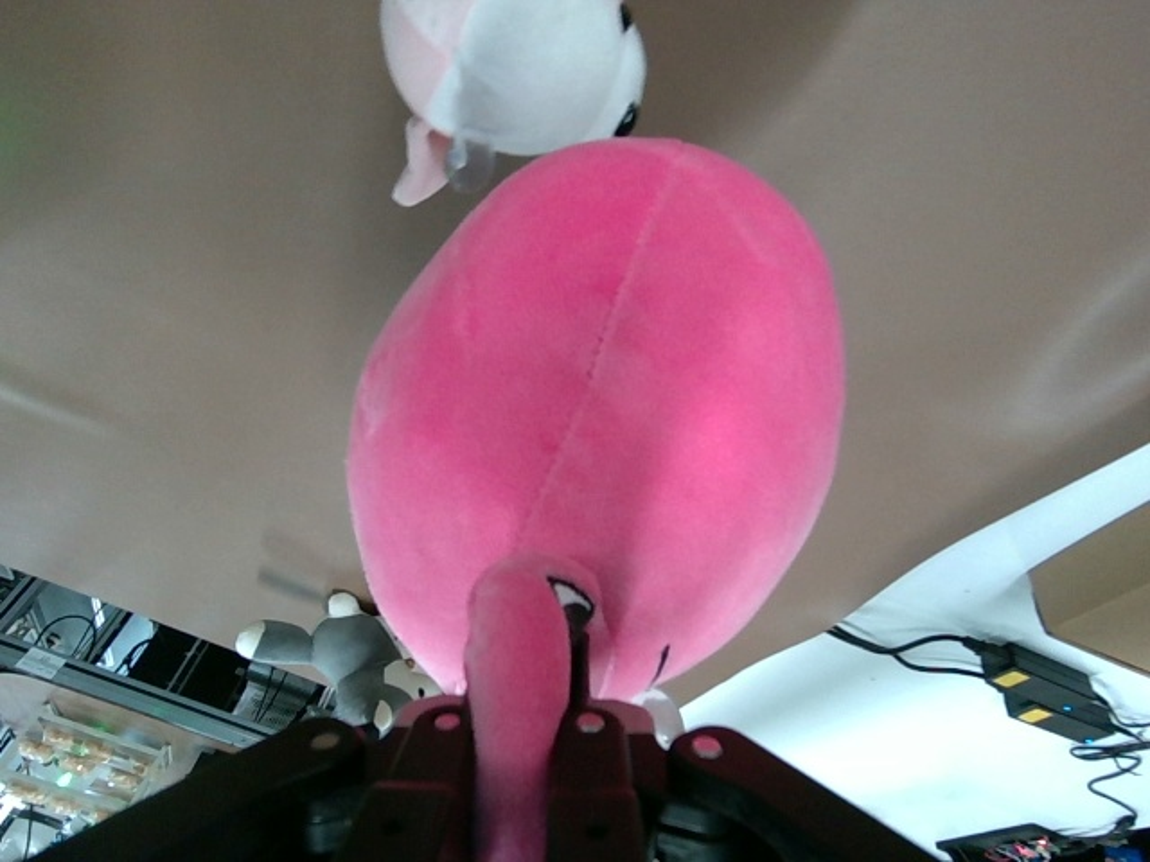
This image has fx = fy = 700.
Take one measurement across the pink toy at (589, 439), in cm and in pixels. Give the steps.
Physical size ≈ 15.6 cm
Endpoints: (409, 647), (791, 208)
Apparent size = √((791 - 409)² + (647 - 208)²) = 582 px
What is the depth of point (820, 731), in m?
0.996
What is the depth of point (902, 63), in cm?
36.1
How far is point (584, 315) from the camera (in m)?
0.164
